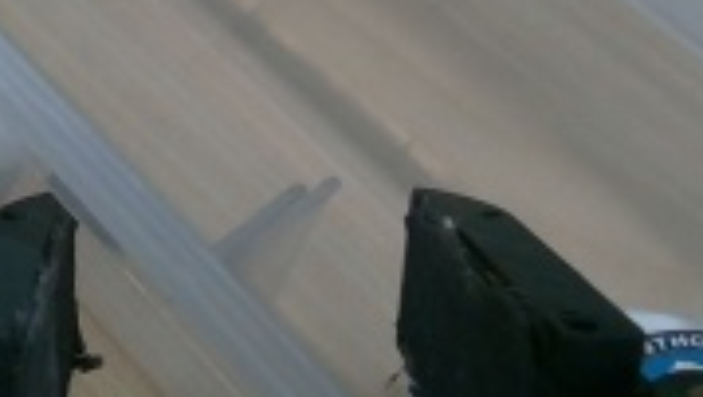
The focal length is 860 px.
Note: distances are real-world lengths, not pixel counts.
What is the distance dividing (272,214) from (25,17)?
0.243ft

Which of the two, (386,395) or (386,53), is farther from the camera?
(386,53)

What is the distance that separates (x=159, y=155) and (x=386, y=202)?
0.051m

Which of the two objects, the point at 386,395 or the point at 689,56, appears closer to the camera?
the point at 386,395

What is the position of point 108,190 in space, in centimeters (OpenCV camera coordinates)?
(-5.2, -0.2, 17.7)

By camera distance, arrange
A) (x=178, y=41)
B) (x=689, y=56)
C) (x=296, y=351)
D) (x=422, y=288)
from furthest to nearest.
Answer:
(x=689, y=56) → (x=178, y=41) → (x=296, y=351) → (x=422, y=288)

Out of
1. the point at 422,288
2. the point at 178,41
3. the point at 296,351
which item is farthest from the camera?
the point at 178,41

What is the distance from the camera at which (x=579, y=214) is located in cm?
20.1

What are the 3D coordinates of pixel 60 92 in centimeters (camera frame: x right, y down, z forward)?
(-6.4, -2.4, 18.3)

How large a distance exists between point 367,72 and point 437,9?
26mm

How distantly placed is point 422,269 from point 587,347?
1.09 inches

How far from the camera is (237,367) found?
0.171 metres

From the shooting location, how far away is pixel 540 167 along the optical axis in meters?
0.203

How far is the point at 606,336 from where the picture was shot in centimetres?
7.7

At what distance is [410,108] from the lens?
0.202m

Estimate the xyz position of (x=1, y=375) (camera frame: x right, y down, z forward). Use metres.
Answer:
(-0.028, 0.015, 0.066)

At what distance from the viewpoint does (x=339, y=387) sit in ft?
0.572

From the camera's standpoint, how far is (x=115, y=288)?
0.560ft

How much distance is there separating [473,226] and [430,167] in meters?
0.101

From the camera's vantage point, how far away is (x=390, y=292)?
18.4cm

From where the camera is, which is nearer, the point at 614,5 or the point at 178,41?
the point at 178,41

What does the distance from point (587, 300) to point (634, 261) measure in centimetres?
12.2

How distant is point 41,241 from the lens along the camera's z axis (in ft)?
0.271
